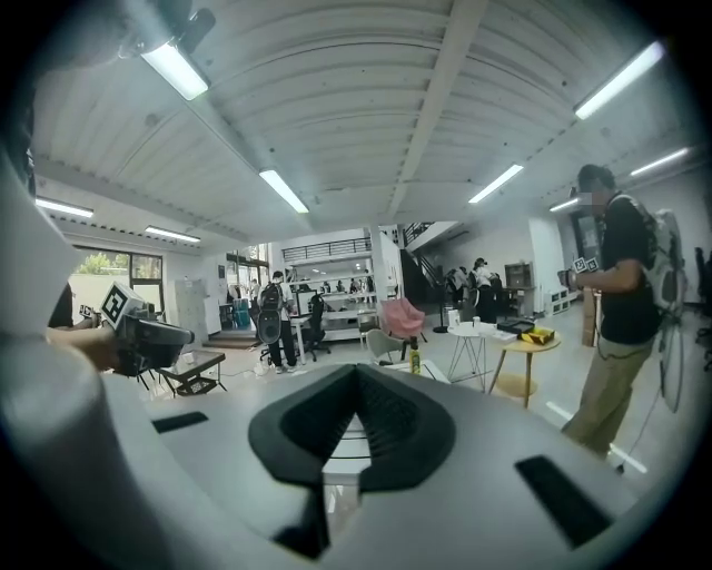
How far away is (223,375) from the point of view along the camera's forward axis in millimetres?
2128

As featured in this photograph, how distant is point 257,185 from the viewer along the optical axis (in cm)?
212.0

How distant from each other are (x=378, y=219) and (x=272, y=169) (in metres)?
2.802

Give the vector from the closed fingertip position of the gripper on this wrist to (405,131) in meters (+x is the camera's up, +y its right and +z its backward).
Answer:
(1.764, 0.565, -1.374)

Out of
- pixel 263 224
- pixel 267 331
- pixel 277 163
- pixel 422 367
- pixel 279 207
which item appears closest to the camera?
pixel 422 367

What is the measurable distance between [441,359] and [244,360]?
140.48 inches

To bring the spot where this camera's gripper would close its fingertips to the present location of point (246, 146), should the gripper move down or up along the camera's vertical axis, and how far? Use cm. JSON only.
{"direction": "up", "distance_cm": 155.0}

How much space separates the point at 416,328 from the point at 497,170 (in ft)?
10.239

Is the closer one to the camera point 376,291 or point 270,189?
point 270,189

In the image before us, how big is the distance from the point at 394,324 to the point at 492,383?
73.34 inches

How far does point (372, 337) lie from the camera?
1.551 metres

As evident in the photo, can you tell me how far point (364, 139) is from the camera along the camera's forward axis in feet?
5.230

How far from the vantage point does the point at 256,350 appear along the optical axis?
338.0 cm

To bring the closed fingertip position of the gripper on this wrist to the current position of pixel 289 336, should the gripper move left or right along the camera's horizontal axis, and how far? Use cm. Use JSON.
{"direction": "left", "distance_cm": 104.6}

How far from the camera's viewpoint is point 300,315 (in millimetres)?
2897

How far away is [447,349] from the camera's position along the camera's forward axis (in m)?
2.482

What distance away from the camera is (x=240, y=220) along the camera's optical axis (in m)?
3.132

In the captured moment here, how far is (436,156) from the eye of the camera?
6.199ft

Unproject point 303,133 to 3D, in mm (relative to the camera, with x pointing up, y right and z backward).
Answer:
(1584, -558, -1380)

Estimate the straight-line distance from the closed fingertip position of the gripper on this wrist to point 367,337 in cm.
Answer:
147.2

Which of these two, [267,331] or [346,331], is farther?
[346,331]

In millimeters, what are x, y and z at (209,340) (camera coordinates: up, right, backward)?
(-1630, -4184, -3773)

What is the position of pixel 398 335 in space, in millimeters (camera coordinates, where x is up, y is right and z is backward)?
(-948, 770, -2908)

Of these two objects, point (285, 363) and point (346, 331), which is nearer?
point (285, 363)

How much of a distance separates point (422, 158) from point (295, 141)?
1.680 metres

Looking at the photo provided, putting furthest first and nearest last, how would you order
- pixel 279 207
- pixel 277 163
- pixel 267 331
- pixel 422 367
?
pixel 279 207 → pixel 267 331 → pixel 277 163 → pixel 422 367

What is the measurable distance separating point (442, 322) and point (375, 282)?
1736 millimetres
